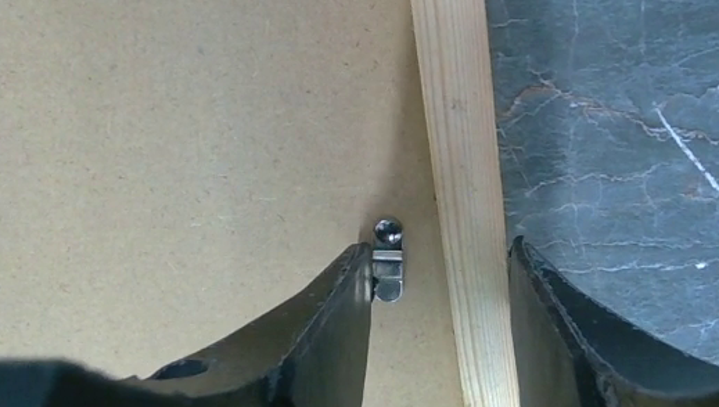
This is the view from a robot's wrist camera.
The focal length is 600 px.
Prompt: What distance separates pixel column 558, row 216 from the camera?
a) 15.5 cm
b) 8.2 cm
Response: a)

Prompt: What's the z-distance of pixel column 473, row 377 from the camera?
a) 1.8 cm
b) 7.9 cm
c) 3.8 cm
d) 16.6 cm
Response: d)

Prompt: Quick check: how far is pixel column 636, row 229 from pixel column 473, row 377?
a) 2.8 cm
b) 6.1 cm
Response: b)

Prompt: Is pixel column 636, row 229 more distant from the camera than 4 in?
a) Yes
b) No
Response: a)

